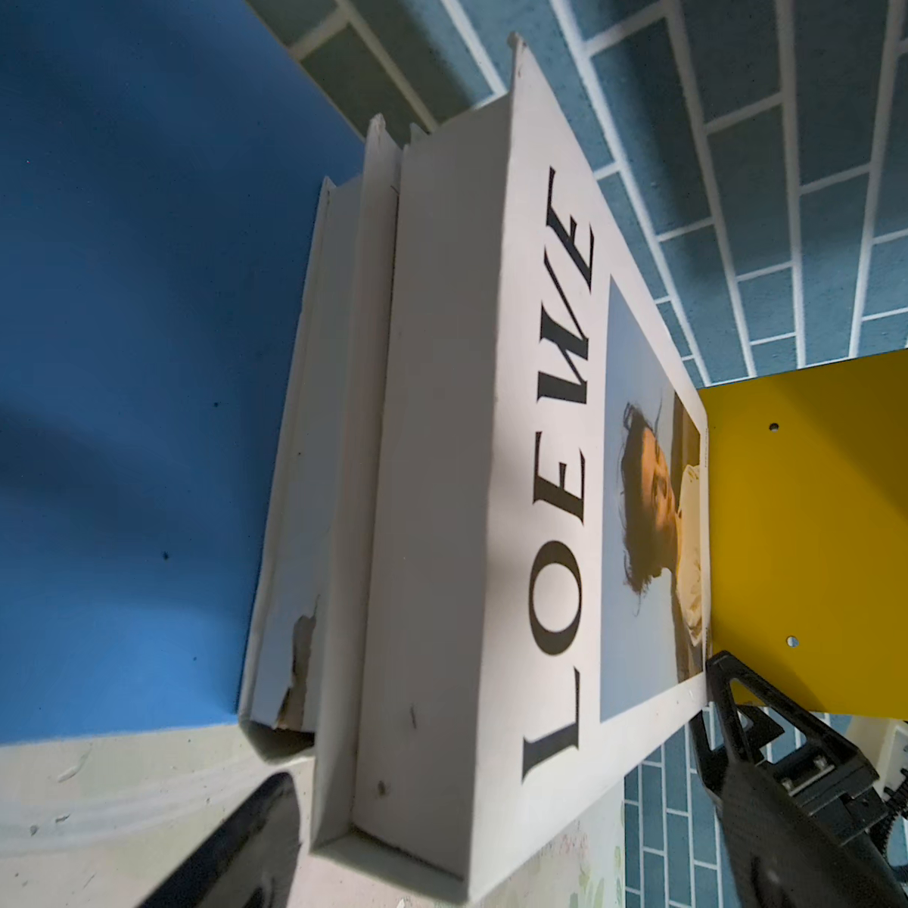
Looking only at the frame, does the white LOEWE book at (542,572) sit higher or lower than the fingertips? The white LOEWE book at (542,572) is higher in the frame.
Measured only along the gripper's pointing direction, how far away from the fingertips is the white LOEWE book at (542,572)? 4.0 centimeters along the approach axis.
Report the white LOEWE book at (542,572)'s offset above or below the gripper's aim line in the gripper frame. Offset is 1.7 centimeters up.
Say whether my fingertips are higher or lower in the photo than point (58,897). In the photo, the fingertips appear higher than point (58,897).
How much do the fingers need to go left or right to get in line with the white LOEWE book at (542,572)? Approximately 0.9 centimeters to the right.
